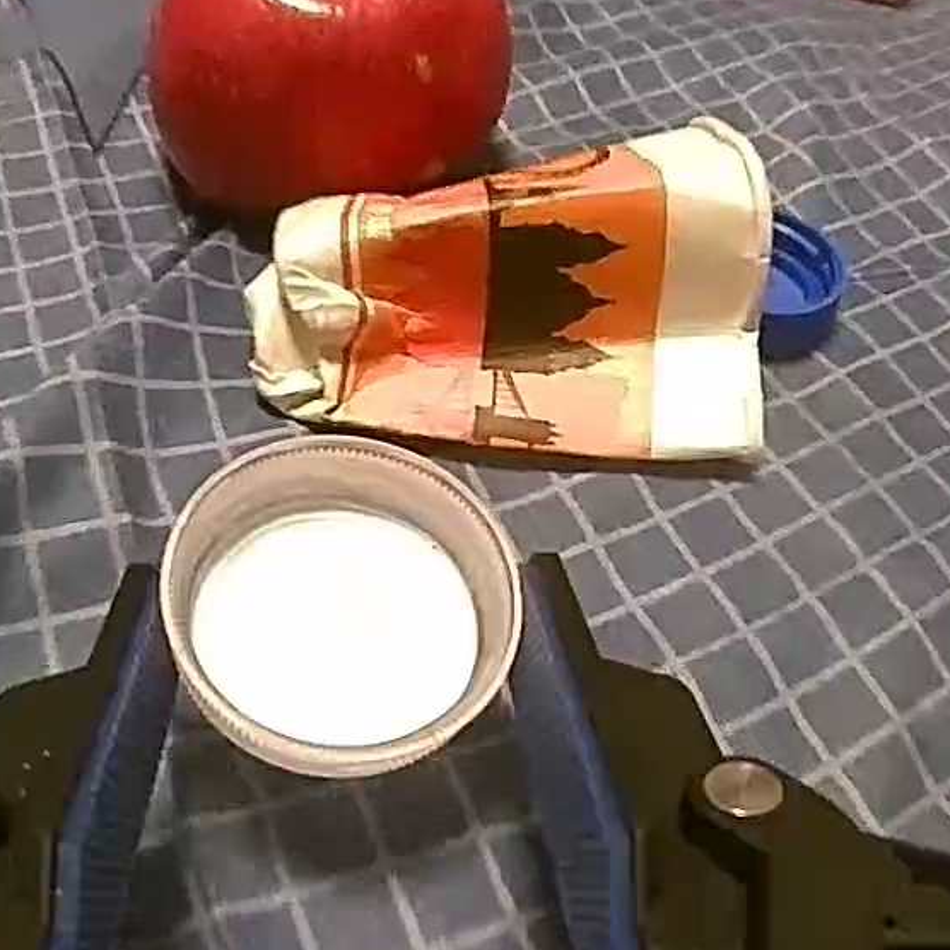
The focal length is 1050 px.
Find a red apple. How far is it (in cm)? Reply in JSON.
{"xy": [330, 38], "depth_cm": 18.5}
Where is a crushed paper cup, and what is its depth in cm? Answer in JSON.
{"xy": [510, 311], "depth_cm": 16.8}
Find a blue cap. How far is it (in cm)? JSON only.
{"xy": [809, 286], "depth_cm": 19.0}
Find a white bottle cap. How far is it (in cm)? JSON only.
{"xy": [339, 636], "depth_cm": 11.3}
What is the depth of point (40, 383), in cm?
17.6
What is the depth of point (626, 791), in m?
0.08
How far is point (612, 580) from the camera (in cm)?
14.9
